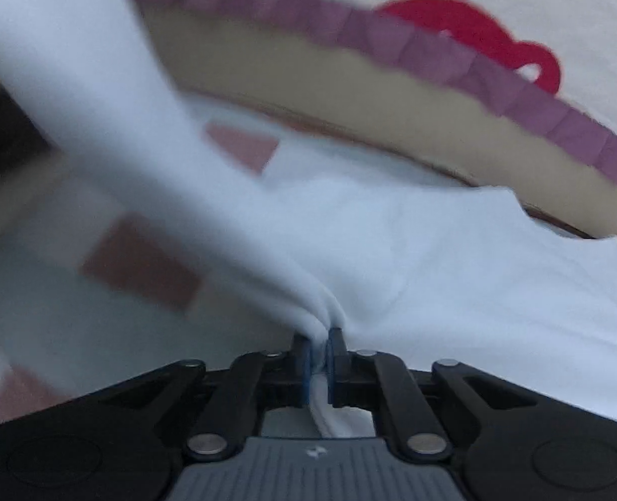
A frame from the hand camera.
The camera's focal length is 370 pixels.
Need the farther of the point at (187, 67) and the point at (130, 411) from the camera.
Answer:
point at (187, 67)
Need to know the nearer one: the point at (436, 52) or the point at (87, 280).
Answer:
point at (87, 280)
What distance is the point at (250, 94) from the camera at? Answer in cm.
Answer:
35.6
Distance from the point at (87, 280) to the point at (130, 411)? Answer in cm.
Answer:
14.5
Is the point at (519, 169) less than 10 cm out from the lens?
Answer:
no
The point at (519, 169) is how far from the point at (150, 406)? Answer in cm.
Answer:
36.8
In three-dimensional space, how far apart are the point at (436, 52) and the point at (187, 67)? Answer in cm.
Answer:
25.2
